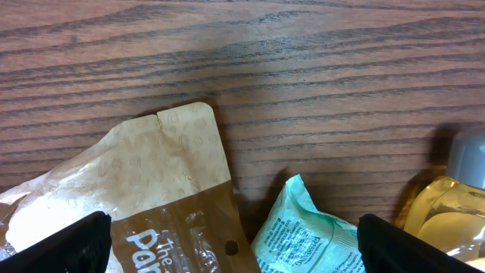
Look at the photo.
How far forward, along the gripper's axis, is the teal packet from the tips of the jaws in mm? -> 17
Tell me how much farther the gripper must advance to line up with the brown snack pouch. [mm] -> 29
Distance from the end of the fingers to the bottle, please. [mm] -> 109
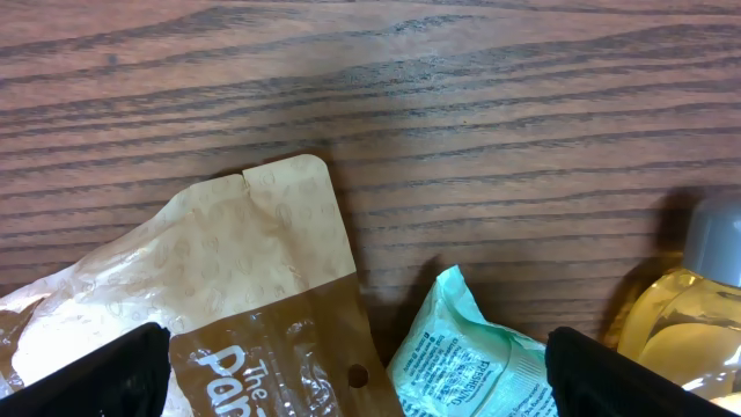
How far forward, along the gripper's axis, is the brown snack pouch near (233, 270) from the tips of the jaws in mm? -> 25
Tell me how much farther the gripper must advance to line up with the bottle. [mm] -> 23
Distance from the end of the fingers to the teal packet, please. [mm] -> 46
